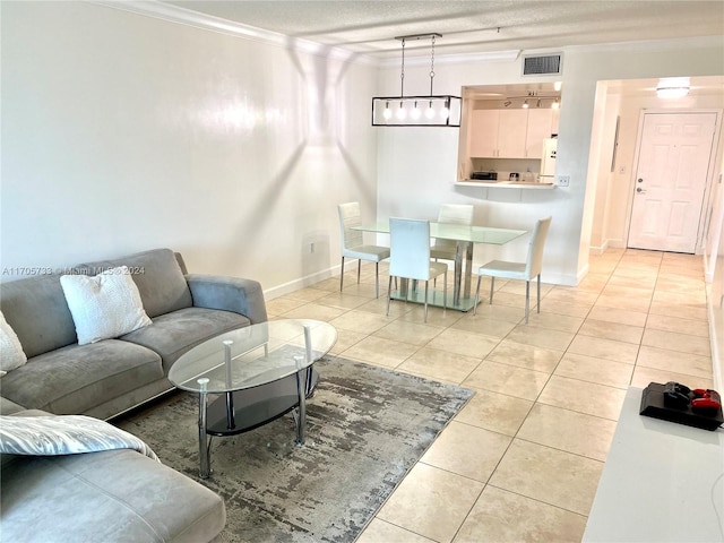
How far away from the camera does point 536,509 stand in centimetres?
212

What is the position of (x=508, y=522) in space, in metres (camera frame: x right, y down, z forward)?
(0.60, 1.03, 2.05)

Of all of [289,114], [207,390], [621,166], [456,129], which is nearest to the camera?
[207,390]

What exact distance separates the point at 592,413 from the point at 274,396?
182cm

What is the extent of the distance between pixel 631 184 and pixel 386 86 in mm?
4051

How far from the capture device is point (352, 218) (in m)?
5.36

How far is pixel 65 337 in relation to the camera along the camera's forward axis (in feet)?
9.30

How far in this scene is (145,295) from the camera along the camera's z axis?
3.27m

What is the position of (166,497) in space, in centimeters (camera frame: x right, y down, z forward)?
(-61, 70, 155)

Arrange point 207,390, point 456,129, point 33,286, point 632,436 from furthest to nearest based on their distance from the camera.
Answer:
point 456,129 > point 33,286 > point 207,390 > point 632,436

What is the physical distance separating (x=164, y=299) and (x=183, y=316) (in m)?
0.21

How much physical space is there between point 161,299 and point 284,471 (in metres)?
1.60

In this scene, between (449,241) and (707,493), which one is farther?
(449,241)

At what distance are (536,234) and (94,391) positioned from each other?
3420mm

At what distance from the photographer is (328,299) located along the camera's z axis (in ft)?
16.5

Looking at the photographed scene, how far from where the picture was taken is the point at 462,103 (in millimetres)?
5625

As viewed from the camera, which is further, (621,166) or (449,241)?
(621,166)

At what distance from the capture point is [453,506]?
7.02 feet

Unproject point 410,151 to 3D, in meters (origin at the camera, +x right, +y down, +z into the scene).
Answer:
(0.59, -1.48, 6.14)

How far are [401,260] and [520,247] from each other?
2.03 meters

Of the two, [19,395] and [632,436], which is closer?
[632,436]

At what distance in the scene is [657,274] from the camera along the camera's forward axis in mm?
6094

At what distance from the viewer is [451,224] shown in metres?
5.16
